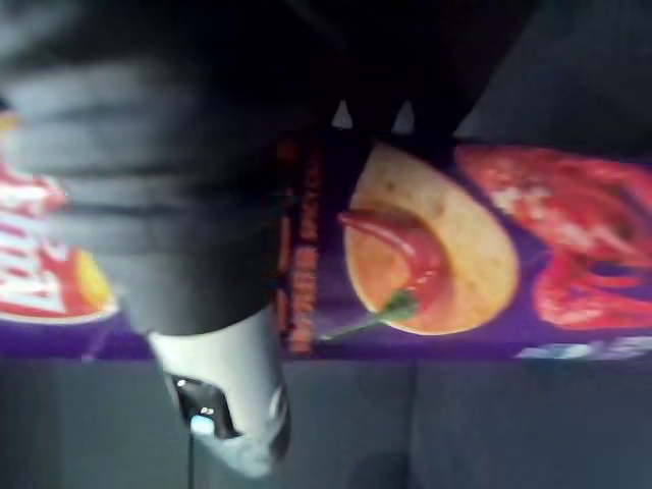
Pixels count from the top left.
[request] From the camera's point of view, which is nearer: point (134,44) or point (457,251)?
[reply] Point (134,44).
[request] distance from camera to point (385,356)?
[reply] Around 94 millimetres.
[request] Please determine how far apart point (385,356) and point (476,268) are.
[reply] Around 38 millimetres.
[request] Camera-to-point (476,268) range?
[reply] Around 92 millimetres.
